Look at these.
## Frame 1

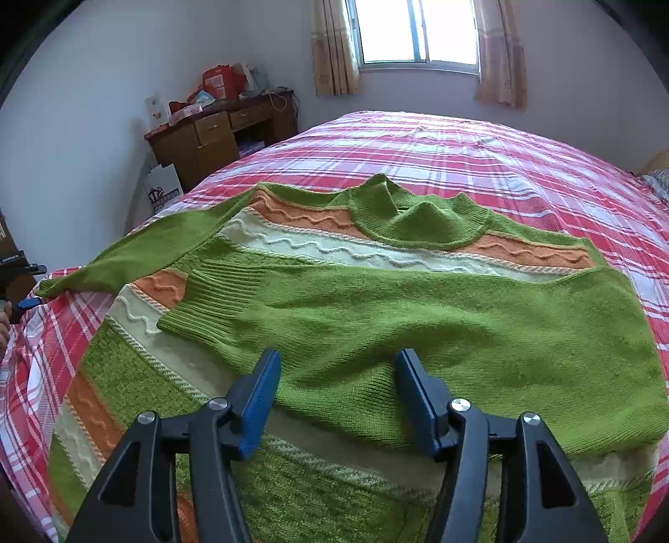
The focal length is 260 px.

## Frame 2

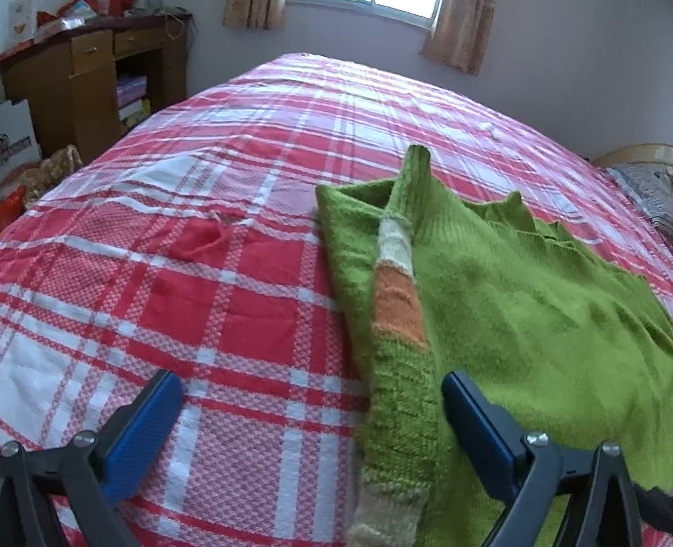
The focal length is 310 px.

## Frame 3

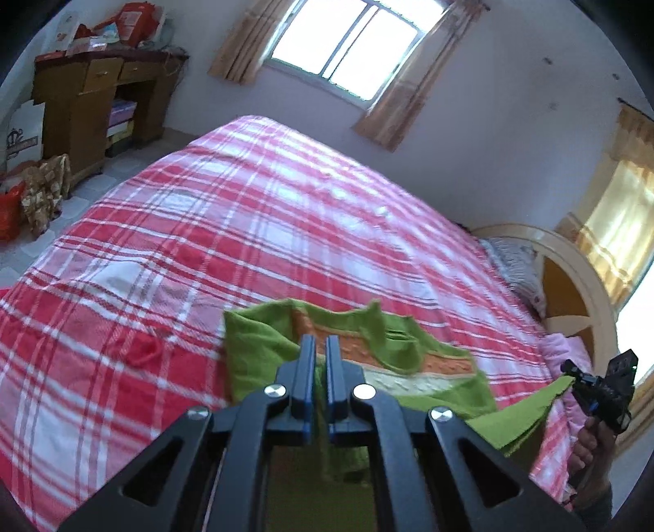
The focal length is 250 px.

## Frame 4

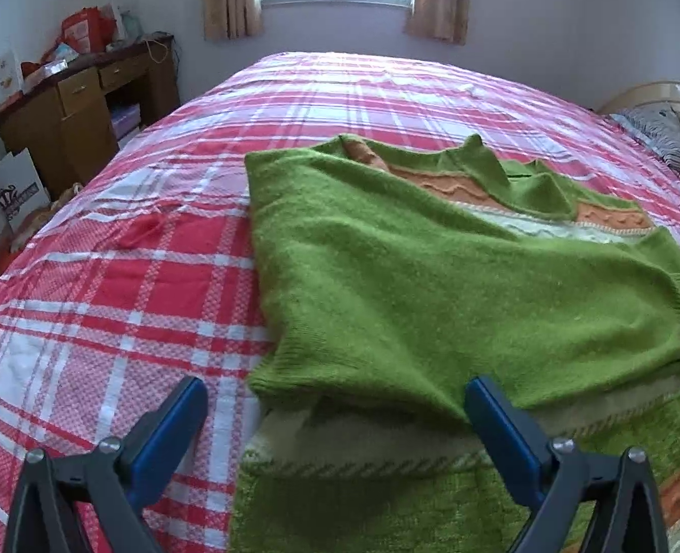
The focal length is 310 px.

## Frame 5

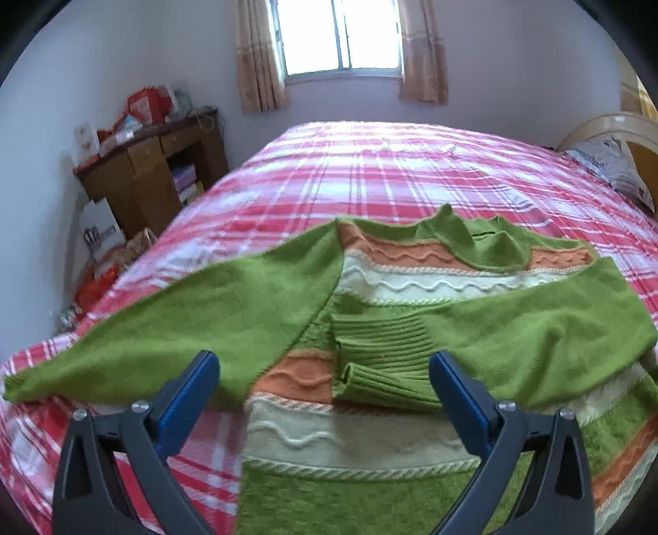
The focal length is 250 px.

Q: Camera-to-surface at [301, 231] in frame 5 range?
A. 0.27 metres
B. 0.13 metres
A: A. 0.27 metres
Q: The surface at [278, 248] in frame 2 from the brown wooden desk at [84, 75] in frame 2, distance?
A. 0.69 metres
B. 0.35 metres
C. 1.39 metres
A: C. 1.39 metres
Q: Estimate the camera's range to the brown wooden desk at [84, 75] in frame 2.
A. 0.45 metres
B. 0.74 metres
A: B. 0.74 metres
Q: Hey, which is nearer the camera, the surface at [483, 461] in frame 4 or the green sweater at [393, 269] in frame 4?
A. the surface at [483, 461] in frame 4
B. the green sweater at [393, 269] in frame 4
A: A. the surface at [483, 461] in frame 4
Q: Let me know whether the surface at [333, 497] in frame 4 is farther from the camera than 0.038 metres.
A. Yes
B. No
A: A. Yes
